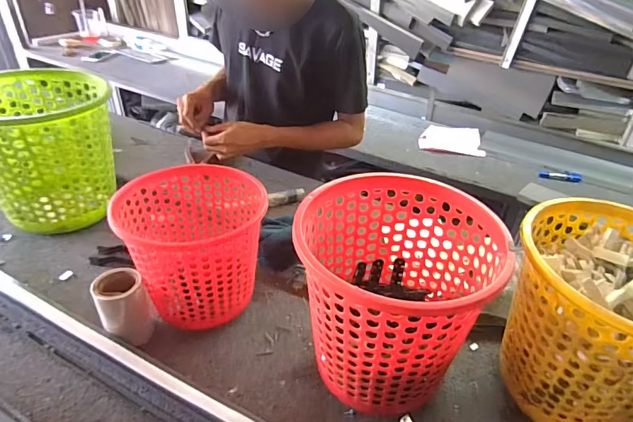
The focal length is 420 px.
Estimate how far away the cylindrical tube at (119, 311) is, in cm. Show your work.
Opposite edges: (110, 269), (138, 346)
True size ~ 11.6 cm
Size in pixels = sqrt((138 - 110)**2 + (346 - 269)**2) = 82 px
Depth = focal length * true size / size in pixels = 420 * 11.6 / 82 = 59.4 cm
